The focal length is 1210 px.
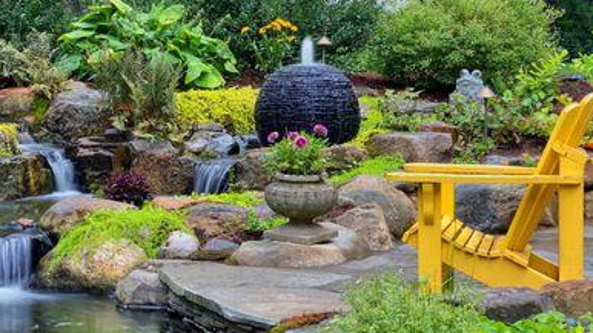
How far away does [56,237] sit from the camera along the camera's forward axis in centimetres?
936

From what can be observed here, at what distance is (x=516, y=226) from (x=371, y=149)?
4.63m

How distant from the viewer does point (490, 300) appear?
5.69m

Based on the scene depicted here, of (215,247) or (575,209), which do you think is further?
(215,247)

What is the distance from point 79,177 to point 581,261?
255 inches

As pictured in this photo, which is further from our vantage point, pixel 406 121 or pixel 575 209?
pixel 406 121

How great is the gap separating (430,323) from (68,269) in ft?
13.6

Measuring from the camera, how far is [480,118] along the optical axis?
1165 cm

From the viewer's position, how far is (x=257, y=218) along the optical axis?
357 inches

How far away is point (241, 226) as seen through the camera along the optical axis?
29.6ft

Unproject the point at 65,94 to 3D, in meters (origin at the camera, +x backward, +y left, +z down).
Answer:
(-13.04, 2.52, -0.79)

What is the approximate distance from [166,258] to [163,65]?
13.7 ft

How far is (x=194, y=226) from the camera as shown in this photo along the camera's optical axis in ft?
29.8

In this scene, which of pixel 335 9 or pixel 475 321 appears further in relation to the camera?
pixel 335 9

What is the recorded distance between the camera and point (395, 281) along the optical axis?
5.56 m

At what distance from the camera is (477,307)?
5.72m

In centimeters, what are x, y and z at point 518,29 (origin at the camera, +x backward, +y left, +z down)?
(-1381, -251, -155)

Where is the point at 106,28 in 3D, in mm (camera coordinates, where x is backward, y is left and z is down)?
(-14662, 2318, -1690)

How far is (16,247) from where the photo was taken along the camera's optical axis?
29.7 ft

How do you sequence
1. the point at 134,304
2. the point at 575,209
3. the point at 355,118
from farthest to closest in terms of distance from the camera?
the point at 355,118 > the point at 134,304 > the point at 575,209

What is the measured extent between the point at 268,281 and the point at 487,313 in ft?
7.42

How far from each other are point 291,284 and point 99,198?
2.91 metres

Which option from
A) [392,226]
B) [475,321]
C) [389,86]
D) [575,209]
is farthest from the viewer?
[389,86]
